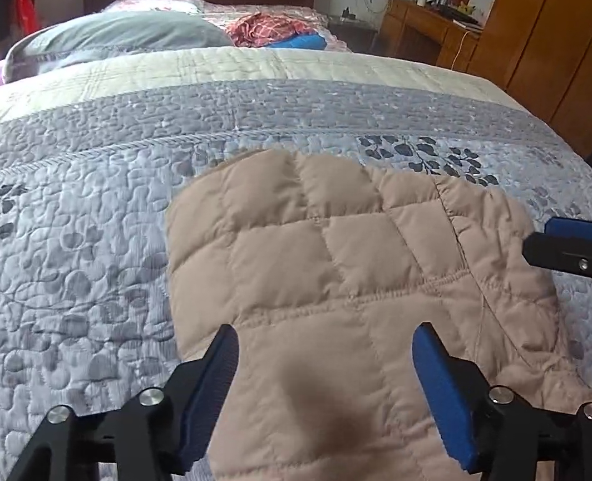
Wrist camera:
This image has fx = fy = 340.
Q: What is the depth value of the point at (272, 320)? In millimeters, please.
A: 169
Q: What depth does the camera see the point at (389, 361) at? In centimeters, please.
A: 15
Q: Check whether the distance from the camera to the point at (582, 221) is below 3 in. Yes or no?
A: no
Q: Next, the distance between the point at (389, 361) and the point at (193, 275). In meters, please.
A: 0.11
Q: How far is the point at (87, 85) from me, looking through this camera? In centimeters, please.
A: 47
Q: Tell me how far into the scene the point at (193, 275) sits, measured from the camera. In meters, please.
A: 0.18
